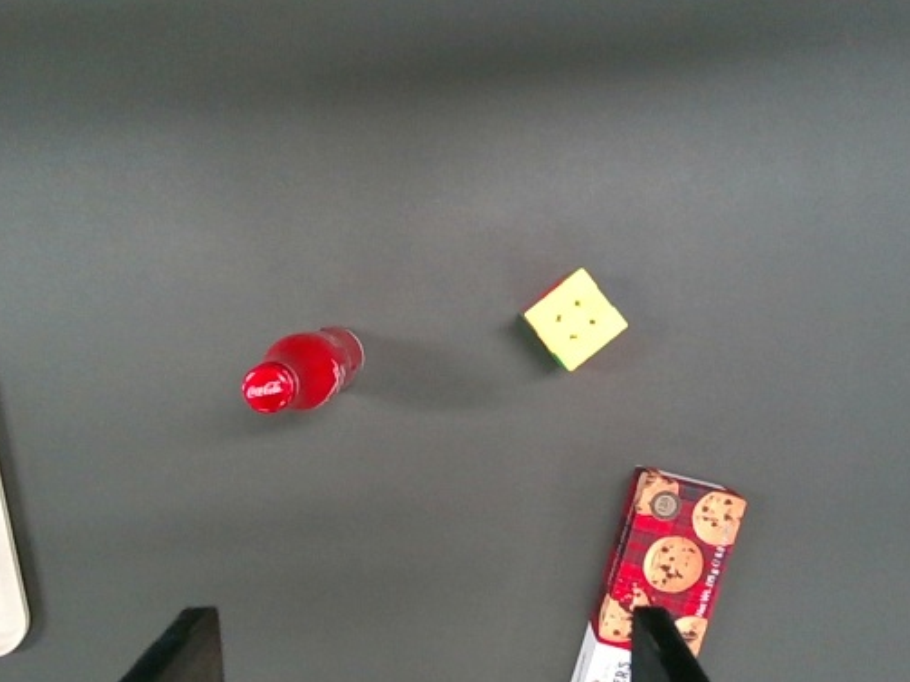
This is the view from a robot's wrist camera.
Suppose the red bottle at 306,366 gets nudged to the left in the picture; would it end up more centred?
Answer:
no
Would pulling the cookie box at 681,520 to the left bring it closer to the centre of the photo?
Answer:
yes
